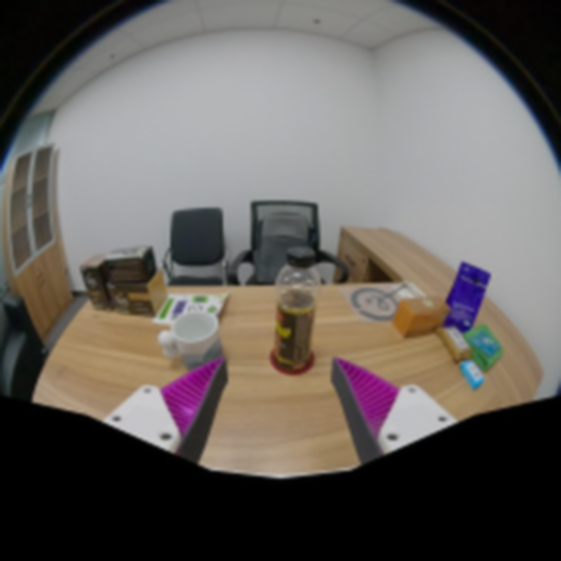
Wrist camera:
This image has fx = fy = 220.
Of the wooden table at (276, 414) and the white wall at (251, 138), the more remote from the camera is the white wall.
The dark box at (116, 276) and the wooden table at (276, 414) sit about 49 centimeters from each other.
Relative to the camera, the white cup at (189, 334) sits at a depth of 40 centimeters.
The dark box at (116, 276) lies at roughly 44 centimeters from the camera.
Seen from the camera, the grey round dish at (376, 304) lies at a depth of 61 centimeters.
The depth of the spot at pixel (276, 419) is 30 centimeters.
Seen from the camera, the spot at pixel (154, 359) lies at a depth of 38 centimeters.
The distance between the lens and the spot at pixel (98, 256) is 47 centimeters.
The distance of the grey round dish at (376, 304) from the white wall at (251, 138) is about 143 centimeters.
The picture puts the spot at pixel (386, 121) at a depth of 127 centimeters.
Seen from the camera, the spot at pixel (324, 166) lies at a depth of 153 centimeters.
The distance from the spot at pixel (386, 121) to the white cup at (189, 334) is 196 centimeters.
